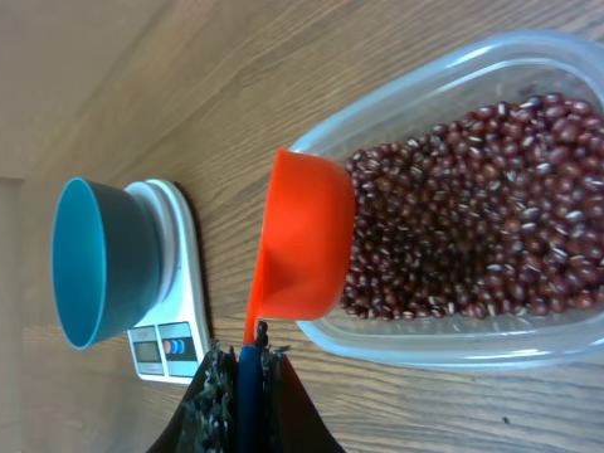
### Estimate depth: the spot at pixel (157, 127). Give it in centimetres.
Estimated at 47.8 centimetres.

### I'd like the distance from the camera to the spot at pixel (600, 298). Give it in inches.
6.1 inches.

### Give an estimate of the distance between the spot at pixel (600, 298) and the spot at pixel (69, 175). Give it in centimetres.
Roughly 78.3 centimetres.

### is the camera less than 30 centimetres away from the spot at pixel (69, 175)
no

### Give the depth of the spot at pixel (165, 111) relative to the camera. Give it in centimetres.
Maybe 46.6 centimetres.

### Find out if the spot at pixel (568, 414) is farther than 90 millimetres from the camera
yes

